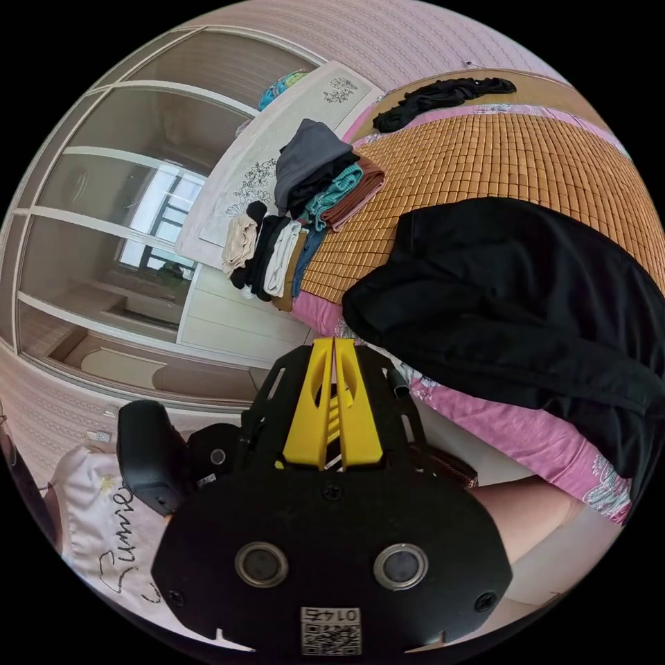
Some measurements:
From where the camera sits, does the spot at pixel x=312, y=177 lie nearer than the spot at pixel x=241, y=404? True or false? -> true
Calculate the distance from the spot at pixel x=435, y=243 to the spot at pixel x=219, y=302. [millimetres] No need to be exact. Tell me briefly. -> Straight line: 992 mm.
Depth check: is the spot at pixel x=497, y=375 in front of the spot at pixel x=217, y=287 from the camera's point of view? True or false? -> true
please estimate depth for the spot at pixel x=315, y=282
[millimetres] No need to be exact. Tell me briefly. -> The spot at pixel x=315, y=282 sits about 567 mm away.
Find out if the spot at pixel x=219, y=302 is farther than 500 mm from the camera
True or false? -> true
Range to the spot at pixel x=435, y=243, in millimetres? No need to be exact. Tell me briefly. -> Close to 274 mm.
What's the straight distance from the spot at pixel x=497, y=375 over to the spot at pixel x=315, y=282, in millimetres? No need to be exact. Tell me briefly. -> Just about 507 mm.
